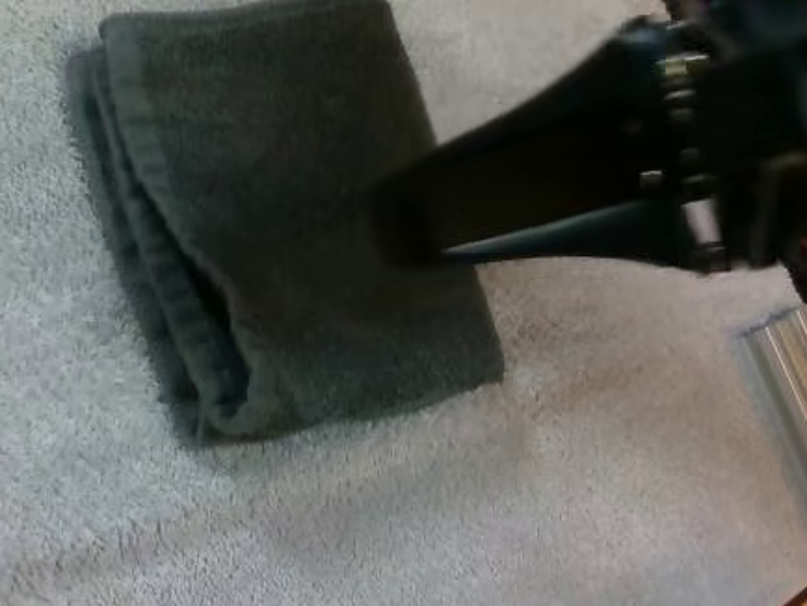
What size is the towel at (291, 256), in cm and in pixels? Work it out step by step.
Real size ≈ 14.5 cm
Opposite edges: (214, 12), (342, 418)
Size in pixels = √((342 − 214)² + (418 − 12)²) = 426 px
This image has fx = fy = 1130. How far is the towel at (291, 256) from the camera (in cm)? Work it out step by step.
Distance from the camera = focal length × real size / size in pixels = 1130 × 14.5 / 426 = 38.5 cm
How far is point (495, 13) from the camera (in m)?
0.51
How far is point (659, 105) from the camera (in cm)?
24.6
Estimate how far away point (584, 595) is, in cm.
43.5
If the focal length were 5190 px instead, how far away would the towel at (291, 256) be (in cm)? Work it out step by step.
Distance from the camera = focal length × real size / size in pixels = 5190 × 14.5 / 426 = 176.7 cm
